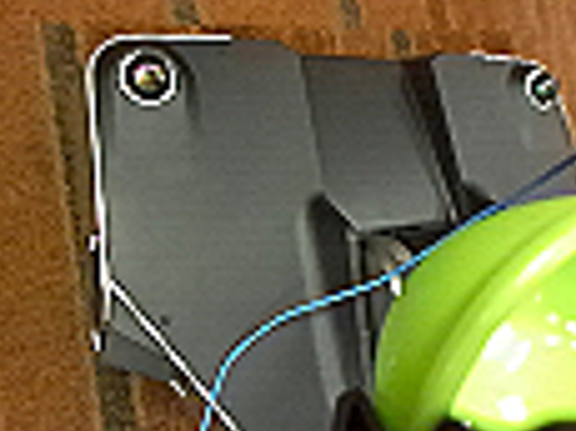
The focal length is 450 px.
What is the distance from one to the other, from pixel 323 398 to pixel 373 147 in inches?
12.07

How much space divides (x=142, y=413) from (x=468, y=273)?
704 millimetres

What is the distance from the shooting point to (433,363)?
0.111m

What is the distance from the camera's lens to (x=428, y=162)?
0.602 meters

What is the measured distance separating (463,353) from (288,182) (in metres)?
0.388

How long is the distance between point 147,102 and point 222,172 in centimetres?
10.1

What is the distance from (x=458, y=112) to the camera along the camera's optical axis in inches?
23.66

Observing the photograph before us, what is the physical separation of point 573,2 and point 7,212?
124.2 centimetres

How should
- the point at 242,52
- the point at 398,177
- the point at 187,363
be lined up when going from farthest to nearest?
the point at 398,177
the point at 242,52
the point at 187,363

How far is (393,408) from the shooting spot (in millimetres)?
121

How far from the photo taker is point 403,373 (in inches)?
4.75

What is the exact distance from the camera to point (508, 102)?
0.639 m

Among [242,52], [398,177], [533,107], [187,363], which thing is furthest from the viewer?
[533,107]

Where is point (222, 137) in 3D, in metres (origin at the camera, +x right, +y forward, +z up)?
(-0.068, 0.479, 0.082)

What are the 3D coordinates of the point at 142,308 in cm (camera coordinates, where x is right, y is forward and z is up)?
(-13.3, 42.2, -8.5)

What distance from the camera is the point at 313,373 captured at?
448 millimetres

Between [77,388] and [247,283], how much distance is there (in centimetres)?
40.3

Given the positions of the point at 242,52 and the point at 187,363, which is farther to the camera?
the point at 242,52

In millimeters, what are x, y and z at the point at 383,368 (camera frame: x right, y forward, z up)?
(28, 133, -45)

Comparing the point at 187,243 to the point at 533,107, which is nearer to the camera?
the point at 187,243

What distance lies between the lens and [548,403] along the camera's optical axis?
0.143 meters

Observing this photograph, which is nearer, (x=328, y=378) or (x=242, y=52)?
(x=328, y=378)

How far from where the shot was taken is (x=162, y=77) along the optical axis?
0.467m
